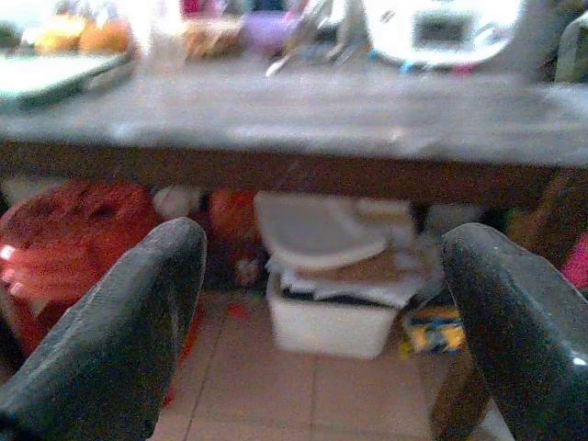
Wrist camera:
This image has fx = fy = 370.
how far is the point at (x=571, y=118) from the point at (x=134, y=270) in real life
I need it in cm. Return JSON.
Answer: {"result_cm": 52.9}
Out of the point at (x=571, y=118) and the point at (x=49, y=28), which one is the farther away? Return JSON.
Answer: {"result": "point at (x=49, y=28)"}
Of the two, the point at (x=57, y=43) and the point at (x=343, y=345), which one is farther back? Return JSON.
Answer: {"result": "point at (x=343, y=345)"}
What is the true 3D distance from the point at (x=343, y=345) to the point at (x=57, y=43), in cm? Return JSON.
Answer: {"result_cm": 87.5}
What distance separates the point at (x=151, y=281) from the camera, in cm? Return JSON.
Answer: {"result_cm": 6.9}
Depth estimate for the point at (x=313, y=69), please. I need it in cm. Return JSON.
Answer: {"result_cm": 65.3}
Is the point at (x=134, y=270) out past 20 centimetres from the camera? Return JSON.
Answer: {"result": false}
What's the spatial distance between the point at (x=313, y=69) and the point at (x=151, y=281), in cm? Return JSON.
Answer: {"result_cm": 64.5}
